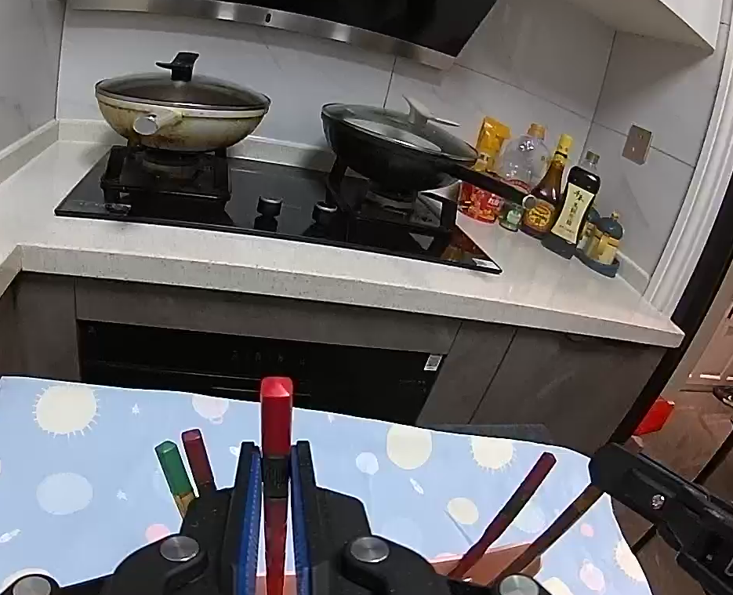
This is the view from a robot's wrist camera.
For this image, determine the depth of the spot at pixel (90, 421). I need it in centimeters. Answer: 37.4 cm.
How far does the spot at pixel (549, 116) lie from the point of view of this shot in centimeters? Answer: 126.9 cm.
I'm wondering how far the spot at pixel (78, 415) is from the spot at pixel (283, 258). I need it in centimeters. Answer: 36.6 cm.
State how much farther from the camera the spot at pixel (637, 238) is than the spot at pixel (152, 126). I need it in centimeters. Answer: 47.2 cm.
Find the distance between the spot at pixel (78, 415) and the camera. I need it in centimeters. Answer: 37.4 cm.
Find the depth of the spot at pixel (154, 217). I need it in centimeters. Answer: 66.6 cm.
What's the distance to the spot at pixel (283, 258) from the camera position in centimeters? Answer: 66.7 cm.
